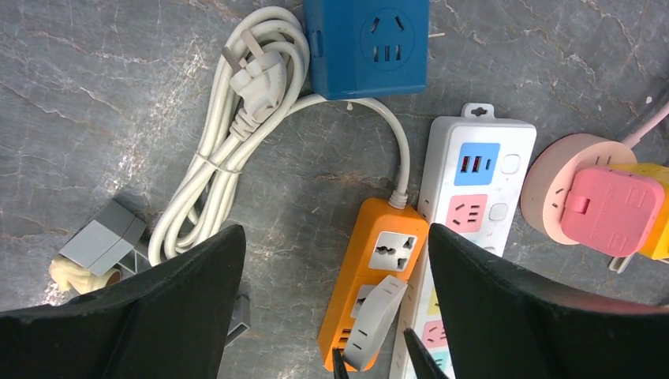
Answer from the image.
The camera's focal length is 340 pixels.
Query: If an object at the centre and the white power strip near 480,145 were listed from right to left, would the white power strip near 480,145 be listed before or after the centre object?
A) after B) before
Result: B)
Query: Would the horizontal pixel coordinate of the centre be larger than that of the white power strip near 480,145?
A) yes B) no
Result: B)
